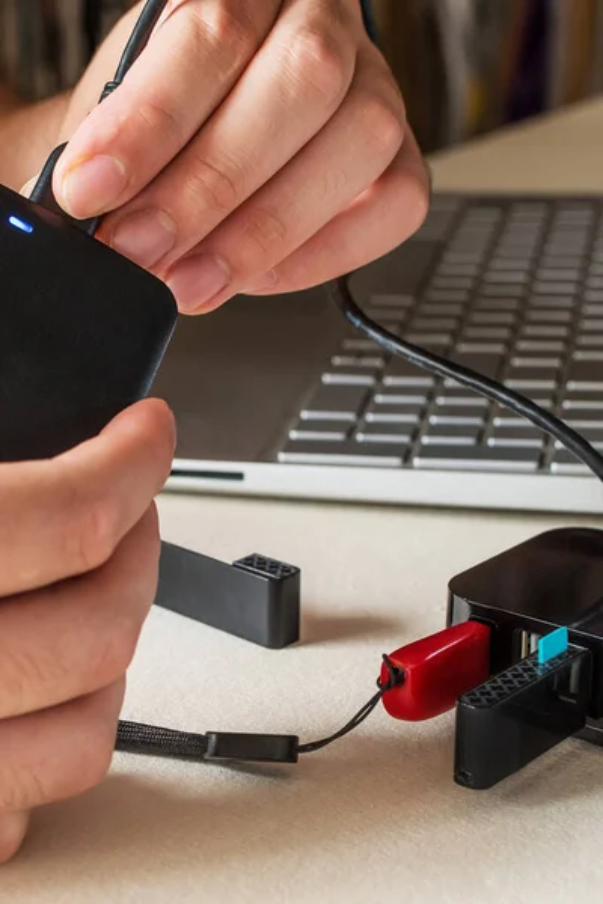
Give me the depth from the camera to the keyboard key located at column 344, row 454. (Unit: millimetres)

Its depth is about 624 millimetres.

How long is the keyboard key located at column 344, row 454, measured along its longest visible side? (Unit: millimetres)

My estimate is 37 millimetres.

